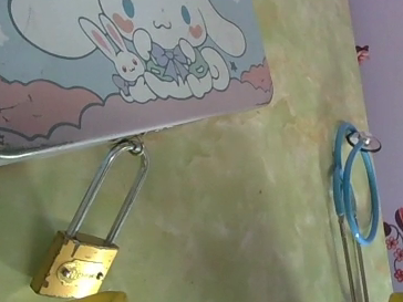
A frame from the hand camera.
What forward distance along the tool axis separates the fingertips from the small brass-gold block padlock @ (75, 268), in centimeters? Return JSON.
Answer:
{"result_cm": 6.5}
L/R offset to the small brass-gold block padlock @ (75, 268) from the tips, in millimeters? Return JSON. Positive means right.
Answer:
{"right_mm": -77}
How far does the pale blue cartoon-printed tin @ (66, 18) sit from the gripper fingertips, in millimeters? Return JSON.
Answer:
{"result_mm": 100}
